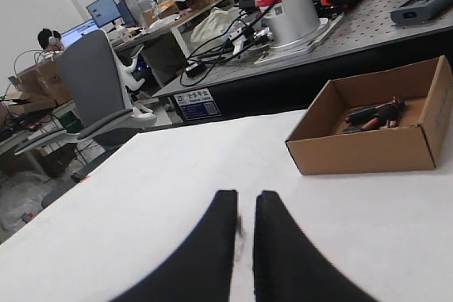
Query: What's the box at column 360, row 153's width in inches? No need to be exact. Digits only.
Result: 7
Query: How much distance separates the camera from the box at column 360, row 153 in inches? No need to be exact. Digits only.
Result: 16
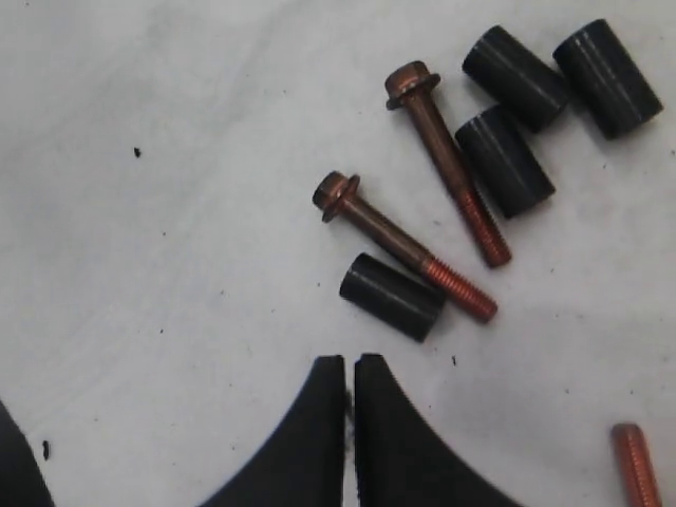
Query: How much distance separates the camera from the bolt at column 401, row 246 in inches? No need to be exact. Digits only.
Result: 7
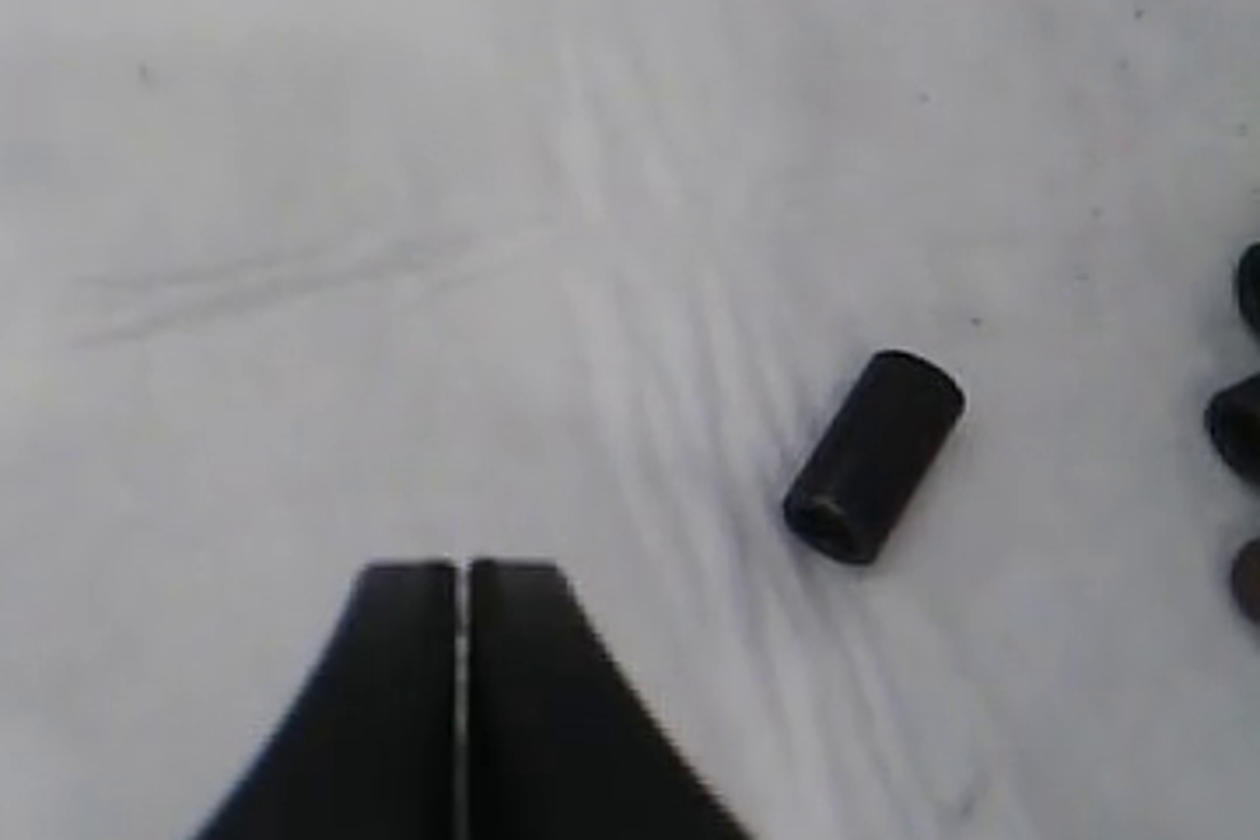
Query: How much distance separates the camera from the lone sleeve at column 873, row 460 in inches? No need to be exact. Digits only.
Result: 11
